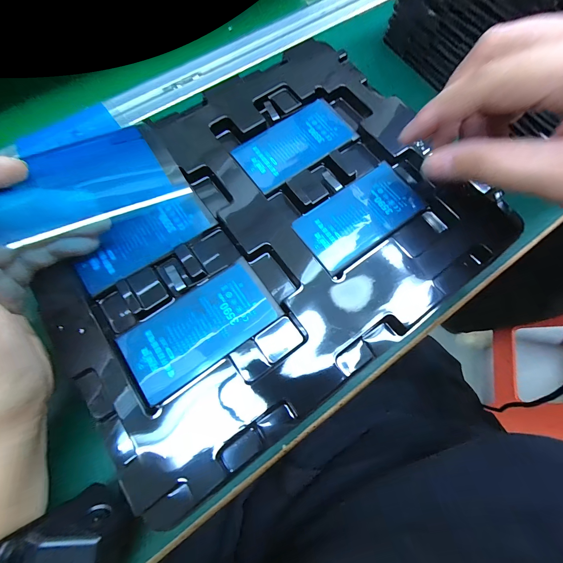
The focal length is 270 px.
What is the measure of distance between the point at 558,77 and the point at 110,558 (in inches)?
10.95

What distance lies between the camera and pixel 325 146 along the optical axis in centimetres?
19.7

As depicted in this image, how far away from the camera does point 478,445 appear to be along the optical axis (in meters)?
0.167

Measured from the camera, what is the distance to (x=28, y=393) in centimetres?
12.4

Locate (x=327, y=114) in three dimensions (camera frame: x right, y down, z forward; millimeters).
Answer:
(35, -127, 205)

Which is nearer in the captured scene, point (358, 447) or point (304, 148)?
point (304, 148)

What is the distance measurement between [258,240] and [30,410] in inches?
5.59

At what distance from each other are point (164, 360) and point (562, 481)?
0.207m

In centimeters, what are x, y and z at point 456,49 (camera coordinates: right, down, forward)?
(15.5, -20.5, 23.9)

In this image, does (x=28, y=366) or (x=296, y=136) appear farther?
(x=296, y=136)

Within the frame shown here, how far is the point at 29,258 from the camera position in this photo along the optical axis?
0.147 meters

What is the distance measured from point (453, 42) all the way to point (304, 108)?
159 millimetres

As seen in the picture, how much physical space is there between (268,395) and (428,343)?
39.6 centimetres

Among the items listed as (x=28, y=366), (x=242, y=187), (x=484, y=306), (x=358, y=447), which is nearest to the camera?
(x=28, y=366)

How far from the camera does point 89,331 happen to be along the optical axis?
0.149 metres

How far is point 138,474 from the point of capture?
0.126m

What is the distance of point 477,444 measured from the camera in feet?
0.550

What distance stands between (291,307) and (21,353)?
131mm

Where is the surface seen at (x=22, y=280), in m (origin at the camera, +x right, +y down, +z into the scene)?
(-0.146, -0.001, 0.152)

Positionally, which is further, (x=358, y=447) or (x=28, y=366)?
(x=358, y=447)

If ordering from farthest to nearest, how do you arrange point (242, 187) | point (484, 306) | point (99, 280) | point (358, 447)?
1. point (484, 306)
2. point (358, 447)
3. point (242, 187)
4. point (99, 280)

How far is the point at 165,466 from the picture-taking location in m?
0.130

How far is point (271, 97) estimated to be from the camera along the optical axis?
0.207 m
